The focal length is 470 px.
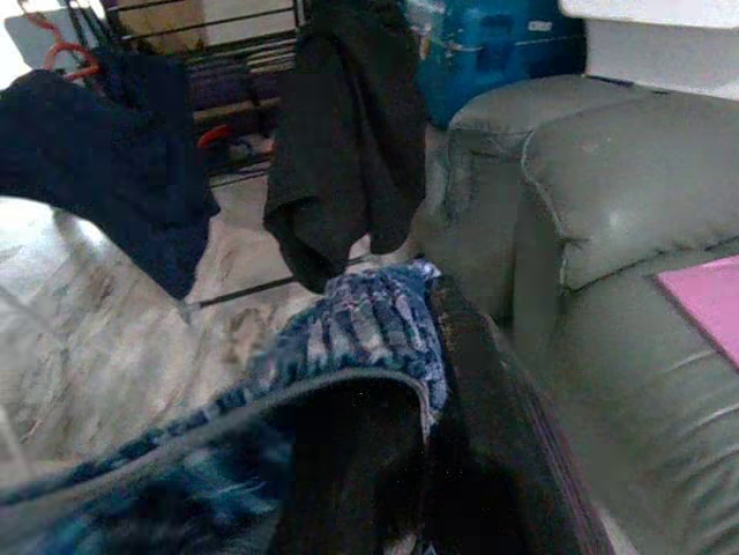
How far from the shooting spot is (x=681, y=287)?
1.871ft

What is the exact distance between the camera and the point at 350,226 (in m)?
0.673

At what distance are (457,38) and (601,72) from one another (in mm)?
250

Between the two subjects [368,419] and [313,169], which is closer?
[368,419]

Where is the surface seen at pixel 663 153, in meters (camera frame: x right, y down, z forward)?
(0.394, -0.162, 0.621)

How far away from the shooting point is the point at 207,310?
48.32 inches

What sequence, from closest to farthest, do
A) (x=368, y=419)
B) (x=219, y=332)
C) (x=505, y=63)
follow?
(x=368, y=419)
(x=505, y=63)
(x=219, y=332)

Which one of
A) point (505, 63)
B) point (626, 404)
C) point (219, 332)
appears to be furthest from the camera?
point (219, 332)

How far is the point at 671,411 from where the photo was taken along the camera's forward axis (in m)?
0.517

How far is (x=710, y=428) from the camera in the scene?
1.603ft

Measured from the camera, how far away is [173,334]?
3.843ft

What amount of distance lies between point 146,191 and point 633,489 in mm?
743

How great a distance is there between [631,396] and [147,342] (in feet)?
3.482

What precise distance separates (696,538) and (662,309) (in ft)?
0.825

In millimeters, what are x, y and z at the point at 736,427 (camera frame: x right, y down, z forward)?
(377, 158, 478)

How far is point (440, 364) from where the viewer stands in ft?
0.208

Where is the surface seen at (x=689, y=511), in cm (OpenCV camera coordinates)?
(34.9, 25.9, 50.7)

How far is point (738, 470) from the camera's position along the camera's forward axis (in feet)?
1.524

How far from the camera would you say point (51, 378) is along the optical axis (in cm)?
110.2

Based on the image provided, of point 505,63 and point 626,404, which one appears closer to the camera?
point 626,404

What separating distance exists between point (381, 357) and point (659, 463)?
0.606m

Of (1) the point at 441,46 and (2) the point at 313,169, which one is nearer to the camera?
(2) the point at 313,169

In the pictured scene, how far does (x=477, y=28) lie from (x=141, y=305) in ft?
3.498
